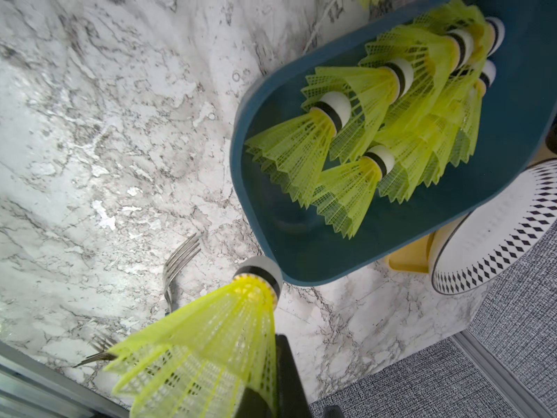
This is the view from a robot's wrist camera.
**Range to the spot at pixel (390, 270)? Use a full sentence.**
Measured from the camera, the spot at pixel (390, 270) is 35.6cm away.

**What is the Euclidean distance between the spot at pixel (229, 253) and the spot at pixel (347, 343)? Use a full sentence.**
The real-world distance between the spot at pixel (229, 253) and the spot at pixel (347, 343) is approximately 33.6cm.

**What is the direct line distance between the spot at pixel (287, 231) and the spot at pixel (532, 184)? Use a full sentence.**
The estimated distance from the spot at pixel (532, 184) to the spot at pixel (287, 231) is 33.3cm.

